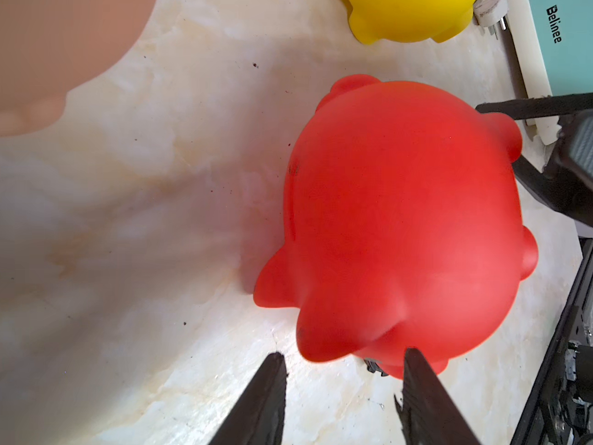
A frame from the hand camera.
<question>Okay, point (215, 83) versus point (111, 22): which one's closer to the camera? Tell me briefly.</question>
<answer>Point (111, 22), it seems.</answer>
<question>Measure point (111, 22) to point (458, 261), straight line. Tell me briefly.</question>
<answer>Somewhere around 4.3 inches.</answer>
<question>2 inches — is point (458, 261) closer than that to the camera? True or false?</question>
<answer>false</answer>
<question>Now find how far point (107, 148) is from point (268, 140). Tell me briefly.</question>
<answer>Best guess: 2.8 inches.</answer>
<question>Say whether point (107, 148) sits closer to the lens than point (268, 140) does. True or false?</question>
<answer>true</answer>
